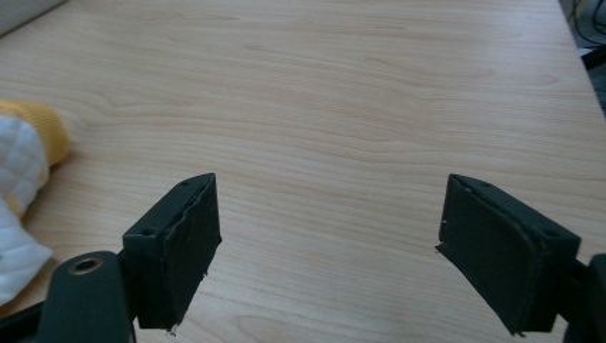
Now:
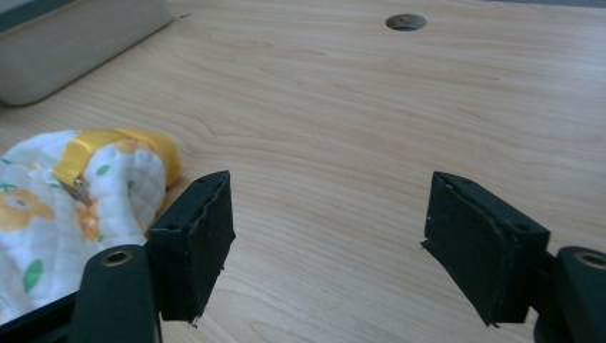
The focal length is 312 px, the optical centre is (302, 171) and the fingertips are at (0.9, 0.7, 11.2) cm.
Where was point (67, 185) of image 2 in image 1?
out of view
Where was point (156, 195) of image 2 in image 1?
[33, 167]
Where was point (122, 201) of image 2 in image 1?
out of view
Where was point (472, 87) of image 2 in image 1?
[380, 38]
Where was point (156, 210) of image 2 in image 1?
[37, 187]
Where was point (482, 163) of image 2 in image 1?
[387, 104]
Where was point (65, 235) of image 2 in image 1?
out of view
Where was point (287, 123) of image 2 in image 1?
[195, 87]
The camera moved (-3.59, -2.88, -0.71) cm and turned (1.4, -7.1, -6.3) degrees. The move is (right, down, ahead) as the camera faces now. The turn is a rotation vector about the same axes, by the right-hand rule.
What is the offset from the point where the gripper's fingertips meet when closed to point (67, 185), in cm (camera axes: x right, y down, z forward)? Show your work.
Same point in image 1: out of view, so can't triangulate
Depth ≈ 17.4 cm
Right of the camera = (x - centre x) × depth / focal length = (67 - 302) × 17.4 / 312 = -13.1 cm
Down from the camera = (y - centre y) × depth / focal length = (185 - 171) × 17.4 / 312 = 0.8 cm
From the fingertips = (right, down, depth) - fingertips = (-13.1, 0.8, 17.4) - (0.9, 0.7, 11.2) = (-14.0, 0.1, 6.2) cm
Between the fingers? no
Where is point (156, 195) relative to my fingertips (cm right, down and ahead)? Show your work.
Same point in image 1: (33, 167)
Lens distortion: small
Without the rotation = (33, 167) rotated by (-1.4, 7.1, 6.3) degrees = (96, 150)
Disparity in x = 96 - 156 = -60 px
Pixels from centre = 96 - 302 = -206 px
Depth = (focal length × move right - pixels from centre × move ahead) / disparity = (312 × (-3.59) - (-206) × (-0.71)) / (-60) = (-1120.08 - 146.26) / (-60) = -1266.34 / (-60) = 21.1 cm
Right of the camera = (x - centre x) × depth / focal length = (156 - 302) × 21.1 / 312 = -9.9 cm
Down from the camera = (y - centre y) × depth / focal length = (195 - 171) × 21.1 / 312 = 1.6 cm
From the fingertips = (right, down, depth) - fingertips = (-9.9, 1.6, 21.1) - (0.9, 0.7, 11.2) = (-10.8, 0.9, 9.9) cm
Between the fingers? no
